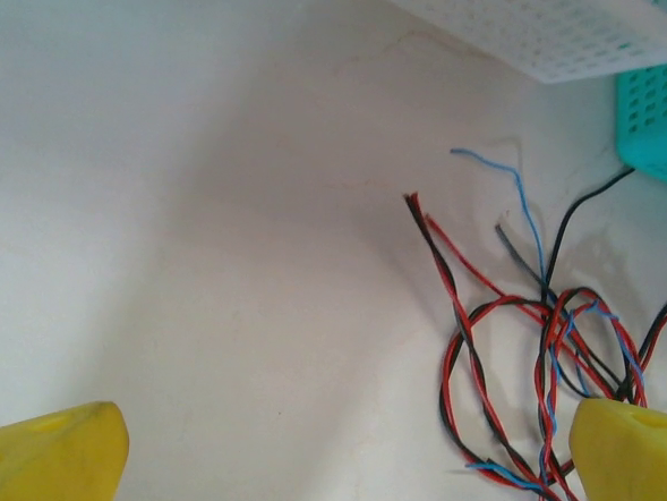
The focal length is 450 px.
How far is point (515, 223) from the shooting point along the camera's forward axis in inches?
11.49

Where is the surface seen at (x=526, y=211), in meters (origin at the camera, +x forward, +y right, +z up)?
(0.297, 0.130, 0.026)

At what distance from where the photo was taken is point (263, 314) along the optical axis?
0.702ft

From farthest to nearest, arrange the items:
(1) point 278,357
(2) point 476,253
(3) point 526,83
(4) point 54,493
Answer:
1. (3) point 526,83
2. (2) point 476,253
3. (1) point 278,357
4. (4) point 54,493

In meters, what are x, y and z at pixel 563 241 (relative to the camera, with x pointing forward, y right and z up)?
(0.310, 0.162, 0.006)

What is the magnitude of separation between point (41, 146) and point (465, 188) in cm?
22.3

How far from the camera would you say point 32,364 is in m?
0.173

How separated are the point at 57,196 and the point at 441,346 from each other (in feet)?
0.672

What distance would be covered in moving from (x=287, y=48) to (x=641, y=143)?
0.267 metres

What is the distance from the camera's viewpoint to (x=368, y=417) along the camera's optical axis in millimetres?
230

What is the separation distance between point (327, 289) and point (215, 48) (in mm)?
132

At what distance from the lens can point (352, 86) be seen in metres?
0.251

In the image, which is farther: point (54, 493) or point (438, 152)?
point (438, 152)

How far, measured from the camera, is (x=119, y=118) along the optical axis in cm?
19.8

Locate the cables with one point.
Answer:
(544, 361)

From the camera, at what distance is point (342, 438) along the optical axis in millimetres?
223

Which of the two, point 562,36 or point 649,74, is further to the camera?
point 649,74

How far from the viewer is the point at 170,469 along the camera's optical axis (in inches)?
7.42
